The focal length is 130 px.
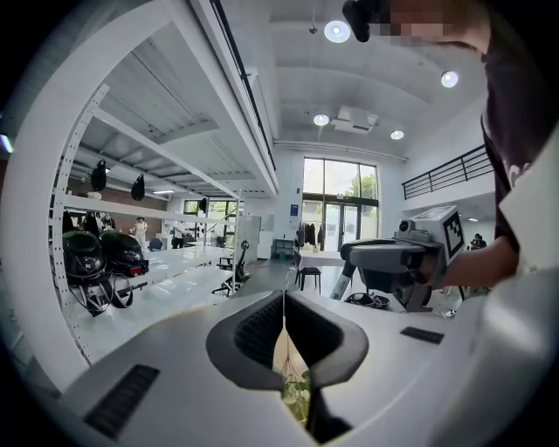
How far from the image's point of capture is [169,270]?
32.07 inches

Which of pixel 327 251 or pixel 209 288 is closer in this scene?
pixel 209 288

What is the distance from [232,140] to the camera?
170.4cm

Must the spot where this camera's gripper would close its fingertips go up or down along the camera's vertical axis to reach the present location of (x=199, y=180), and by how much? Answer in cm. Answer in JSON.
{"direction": "up", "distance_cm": 53.9}

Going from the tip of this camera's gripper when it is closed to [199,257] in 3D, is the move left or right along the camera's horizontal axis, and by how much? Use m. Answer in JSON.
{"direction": "left", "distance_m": 0.909}

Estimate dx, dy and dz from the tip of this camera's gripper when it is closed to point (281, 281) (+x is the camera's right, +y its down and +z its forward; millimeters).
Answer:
(-11, 1199, 2630)

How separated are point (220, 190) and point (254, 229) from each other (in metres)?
3.292

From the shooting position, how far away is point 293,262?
14.820 ft

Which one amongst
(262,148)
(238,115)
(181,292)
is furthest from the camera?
(262,148)

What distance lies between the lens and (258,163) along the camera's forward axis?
2.532 metres

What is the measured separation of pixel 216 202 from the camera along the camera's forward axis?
5.633 m

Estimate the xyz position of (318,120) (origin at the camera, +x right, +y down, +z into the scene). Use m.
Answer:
(1.255, -3.563, 3.767)

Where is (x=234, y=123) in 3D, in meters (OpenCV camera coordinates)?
(-0.595, -1.271, 1.371)

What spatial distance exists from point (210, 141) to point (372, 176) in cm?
643.2

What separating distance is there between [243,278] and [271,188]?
2.756 m

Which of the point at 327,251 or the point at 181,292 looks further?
the point at 327,251

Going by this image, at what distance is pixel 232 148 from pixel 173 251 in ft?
6.983

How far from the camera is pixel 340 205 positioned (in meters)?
5.289

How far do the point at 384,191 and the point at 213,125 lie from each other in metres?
6.488

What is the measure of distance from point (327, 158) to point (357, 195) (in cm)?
209.2

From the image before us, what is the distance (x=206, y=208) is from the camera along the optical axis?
2062mm

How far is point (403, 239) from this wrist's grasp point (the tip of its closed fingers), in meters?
0.204

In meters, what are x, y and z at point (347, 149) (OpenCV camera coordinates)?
(2.758, -3.158, 4.807)

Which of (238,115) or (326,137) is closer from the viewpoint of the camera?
(238,115)

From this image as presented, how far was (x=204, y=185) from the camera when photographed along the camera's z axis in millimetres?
1469

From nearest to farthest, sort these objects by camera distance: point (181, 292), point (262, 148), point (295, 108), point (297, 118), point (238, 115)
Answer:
point (181, 292), point (238, 115), point (262, 148), point (295, 108), point (297, 118)

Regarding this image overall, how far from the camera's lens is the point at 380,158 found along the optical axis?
4.955m
